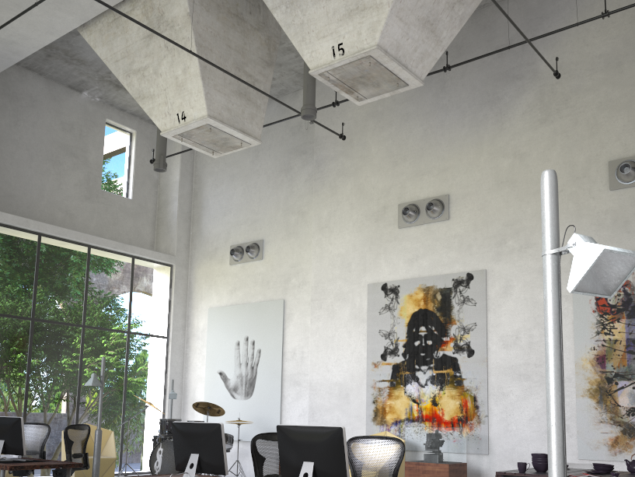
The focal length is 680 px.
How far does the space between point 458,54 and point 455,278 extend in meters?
4.07

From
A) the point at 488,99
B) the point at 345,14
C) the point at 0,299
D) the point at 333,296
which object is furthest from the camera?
the point at 0,299

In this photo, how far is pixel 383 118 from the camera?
44.0ft

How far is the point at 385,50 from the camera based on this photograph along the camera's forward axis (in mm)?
9022

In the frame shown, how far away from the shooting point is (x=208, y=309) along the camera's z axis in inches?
628

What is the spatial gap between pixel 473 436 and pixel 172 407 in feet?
23.3

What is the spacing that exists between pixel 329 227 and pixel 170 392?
511 cm

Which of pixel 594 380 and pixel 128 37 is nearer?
pixel 594 380

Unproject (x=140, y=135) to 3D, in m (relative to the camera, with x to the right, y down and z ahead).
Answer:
(-4.36, -2.49, 17.20)

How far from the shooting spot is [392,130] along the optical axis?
13226 millimetres

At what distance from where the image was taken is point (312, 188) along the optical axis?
582 inches

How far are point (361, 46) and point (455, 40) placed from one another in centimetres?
437

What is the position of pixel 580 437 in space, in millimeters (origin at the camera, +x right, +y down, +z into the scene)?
(3865, 2916, 9772)

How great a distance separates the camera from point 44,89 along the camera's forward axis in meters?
15.3

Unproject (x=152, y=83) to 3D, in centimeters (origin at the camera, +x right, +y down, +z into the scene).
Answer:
(-263, -244, 1127)

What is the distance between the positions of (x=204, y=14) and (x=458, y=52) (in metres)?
4.63

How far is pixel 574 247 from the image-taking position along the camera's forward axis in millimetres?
2094

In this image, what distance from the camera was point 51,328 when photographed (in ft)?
100

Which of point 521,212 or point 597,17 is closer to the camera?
point 597,17

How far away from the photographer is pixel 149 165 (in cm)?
1729

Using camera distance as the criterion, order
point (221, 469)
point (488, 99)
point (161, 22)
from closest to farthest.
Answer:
point (221, 469) → point (161, 22) → point (488, 99)

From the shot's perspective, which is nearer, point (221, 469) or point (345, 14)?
point (221, 469)

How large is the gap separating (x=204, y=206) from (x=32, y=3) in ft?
21.1
